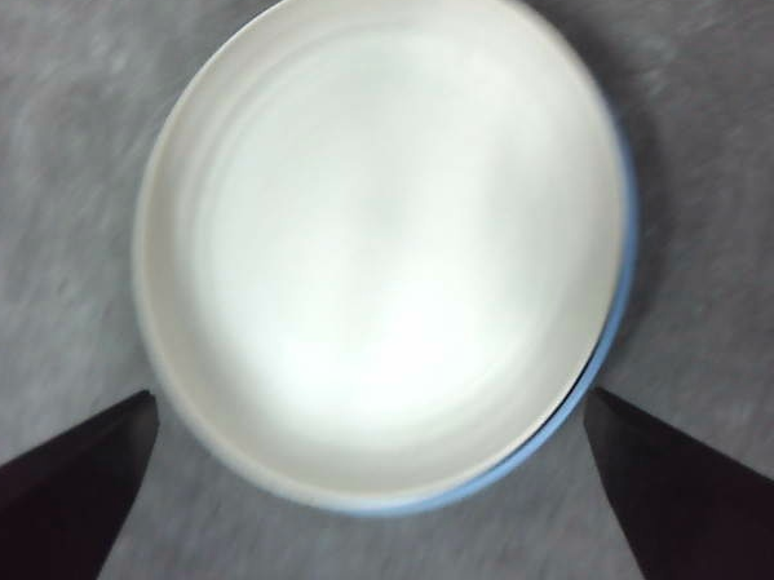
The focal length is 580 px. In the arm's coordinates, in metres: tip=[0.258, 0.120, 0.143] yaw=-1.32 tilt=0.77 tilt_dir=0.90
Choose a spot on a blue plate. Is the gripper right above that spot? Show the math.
Blue plate: at (593, 373)
Where the gripper would land: (513, 405)
Error right in the picture ≈ 0.027 m
Error up in the picture ≈ 0.011 m
Picture right, in the arm's axes = (cos(yaw), sin(yaw)) = (cos(-1.32), sin(-1.32)) = (0.248, -0.969)
Picture up, in the arm's axes = (-sin(yaw), cos(yaw)) = (0.969, 0.248)
Move = error right × picture right + error up × picture up = 0.027 × (0.248, -0.969) + 0.011 × (0.969, 0.248) = (0.017, -0.023) m
New position = tip + move = (0.258, 0.120) + (0.017, -0.023) = (0.275, 0.097) m
Length of the move = √(0.017² + (-0.023)²) = 0.029 m
Lined up (within 0.02 m)? 0.029 ≥ 0.02, so no
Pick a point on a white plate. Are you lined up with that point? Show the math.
White plate: at (380, 231)
Where the gripper would land: (513, 405)
Error right in the picture ≈ -0.057 m
Error up in the picture ≈ 0.073 m
Picture right, in the arm's axes = (cos(yaw), sin(yaw)) = (cos(-1.32), sin(-1.32)) = (0.248, -0.969)
Picture up, in the arm's axes = (-sin(yaw), cos(yaw)) = (0.969, 0.248)
Move = error right × picture right + error up × picture up = -0.057 × (0.248, -0.969) + 0.073 × (0.969, 0.248) = (0.057, 0.073) m
New position = tip + move = (0.258, 0.120) + (0.057, 0.073) = (0.315, 0.193) m
Length of the move = √(0.057² + 0.073²) = 0.093 m
Lined up (within 0.02 m)? 0.093 ≥ 0.02, so no
